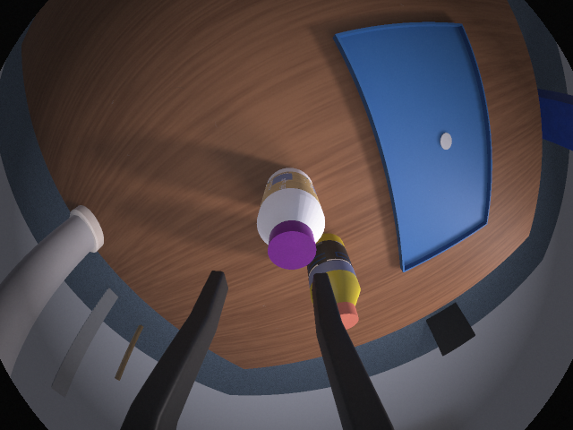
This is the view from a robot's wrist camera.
In this image, the depth of the bottle @ [290, 219] is roughly 12.7 cm.
The tray @ [414, 124] is at a depth of 17.2 cm.
As the crow flies, the bottle @ [290, 219] to point [399, 112] is 16.6 cm.
